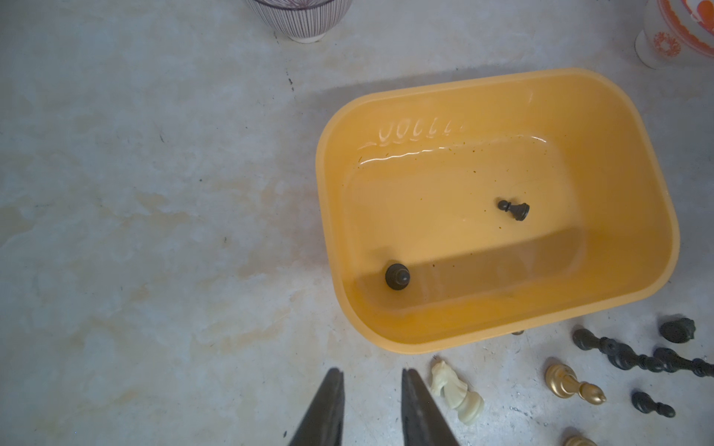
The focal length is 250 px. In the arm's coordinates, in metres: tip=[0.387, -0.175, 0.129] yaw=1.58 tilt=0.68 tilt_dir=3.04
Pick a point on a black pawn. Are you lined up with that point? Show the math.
Black pawn: at (643, 401)
Going straight down, the gripper lands at: (351, 328)
Gap right in the image ≈ 0.247 m
Gap up in the image ≈ -0.059 m
Image right, in the arm's axes = (cos(yaw), sin(yaw)) = (cos(1.58), sin(1.58)) = (-0.009, 1.000)
Image up, in the arm's axes = (-sin(yaw), cos(yaw)) = (-1.000, -0.009)
Move = gap right * image right + gap up * image up = 0.247 * (-0.009, 1.000) + (-0.059) * (-1.000, -0.009) = (0.057, 0.248) m
Target = tip + move = (0.387, -0.175) + (0.057, 0.248) = (0.444, 0.073) m
Distance to move = sqrt(0.057^2 + 0.248^2) = 0.254 m
Lined up (within 0.02 m)? 0.254 >= 0.02, so no
